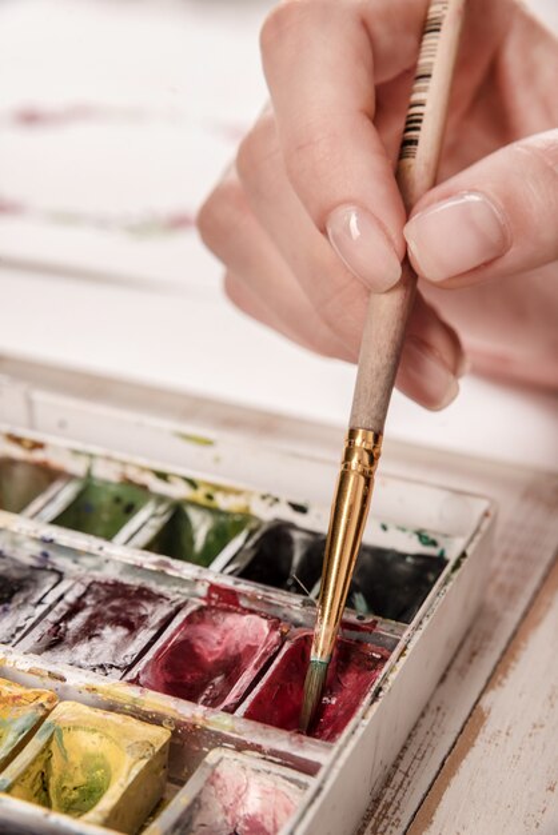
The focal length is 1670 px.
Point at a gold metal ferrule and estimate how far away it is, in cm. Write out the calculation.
Position in the image: (346, 534)
Opposite edges: (319, 659), (365, 430)
Span in the image = √((365 − 319)² + (659 − 430)²) = 234 px
True span ≈ 3.0 cm
Distance from the camera = focal length × true span / span in the image = 1670 × 3.0 / 234 = 21.4 cm
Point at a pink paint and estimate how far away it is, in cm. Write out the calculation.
Position in the image: (212, 656)
Opposite edges: (143, 686), (281, 628)
Span in the image = √((281 − 143)² + (686 − 628)²) = 150 px
True span ≈ 2.0 cm
Distance from the camera = focal length × true span / span in the image = 1670 × 2.0 / 150 = 22.3 cm
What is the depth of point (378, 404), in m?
0.216
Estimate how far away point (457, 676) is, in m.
0.234
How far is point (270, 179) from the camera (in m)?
0.269
